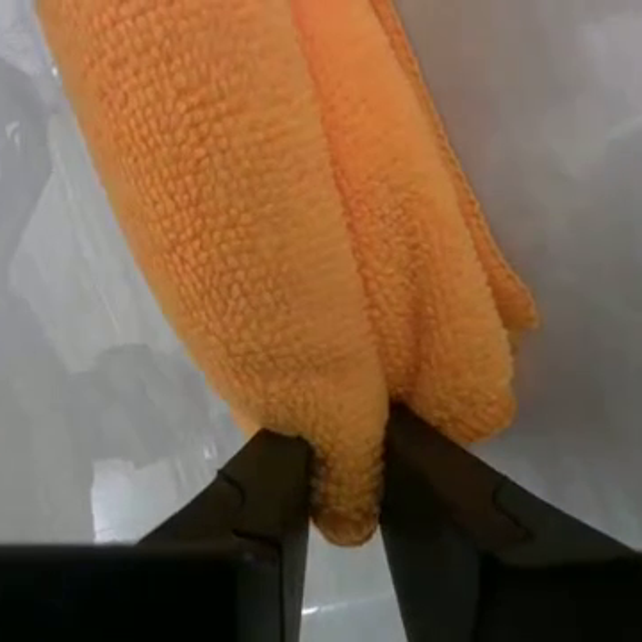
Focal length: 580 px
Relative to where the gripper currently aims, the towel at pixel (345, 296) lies 0 cm left and 3 cm up.
